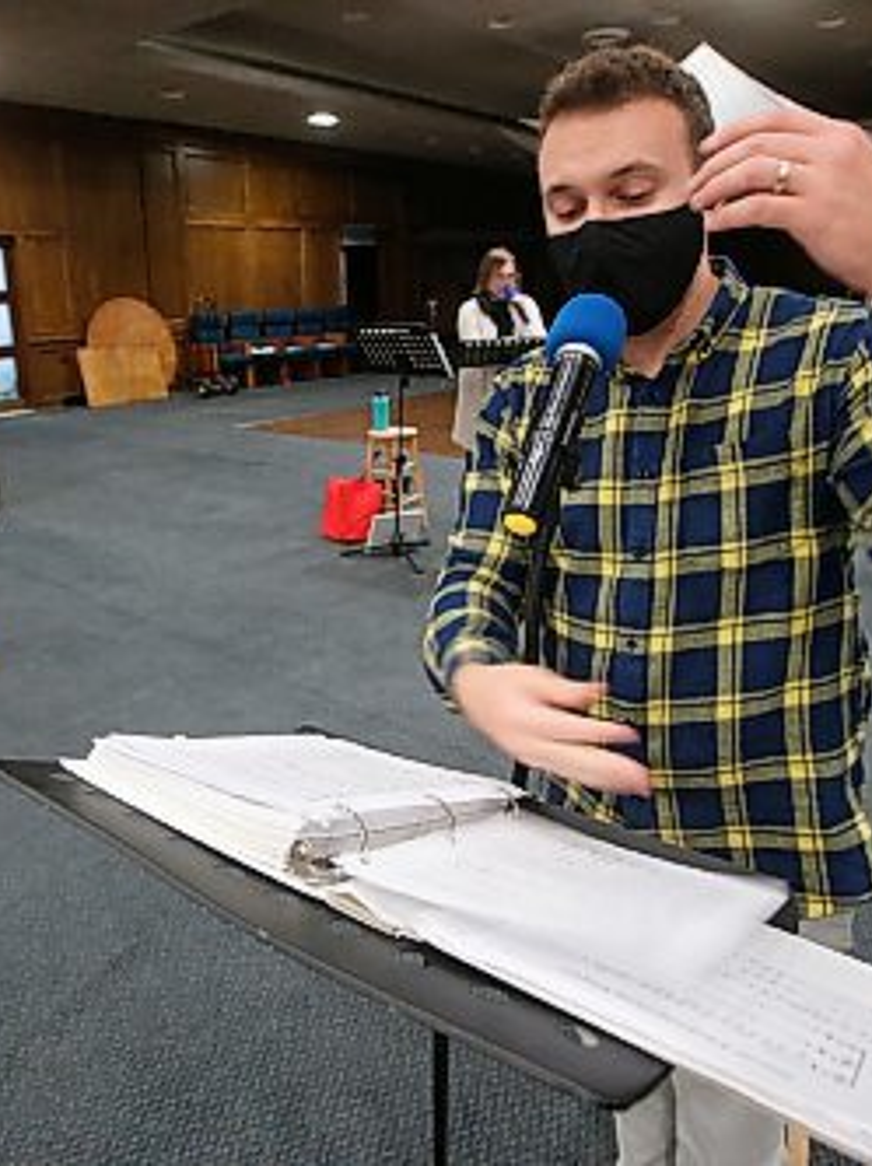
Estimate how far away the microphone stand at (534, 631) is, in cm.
74.4
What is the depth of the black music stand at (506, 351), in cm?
410.0
